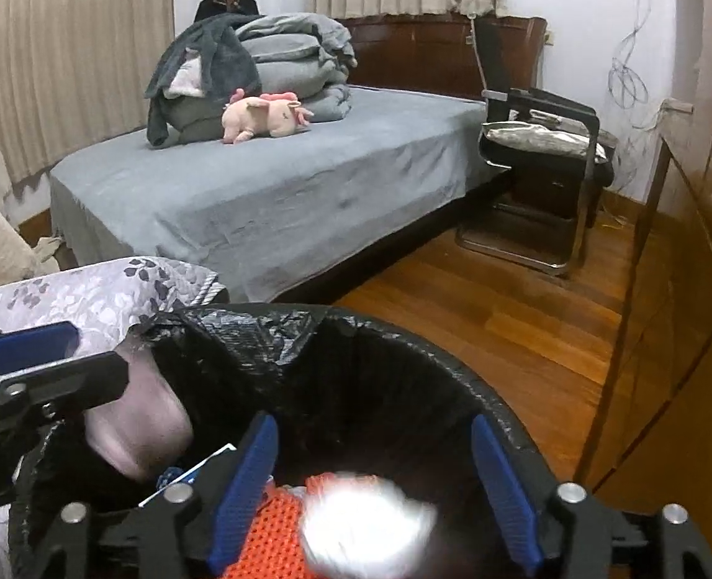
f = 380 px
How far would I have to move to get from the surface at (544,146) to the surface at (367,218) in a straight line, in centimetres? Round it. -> 65
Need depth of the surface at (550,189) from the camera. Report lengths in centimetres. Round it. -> 166
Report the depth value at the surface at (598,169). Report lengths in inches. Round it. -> 41
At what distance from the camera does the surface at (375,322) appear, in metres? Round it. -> 0.29
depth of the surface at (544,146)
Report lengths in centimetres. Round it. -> 111
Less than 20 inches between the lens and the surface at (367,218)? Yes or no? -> no
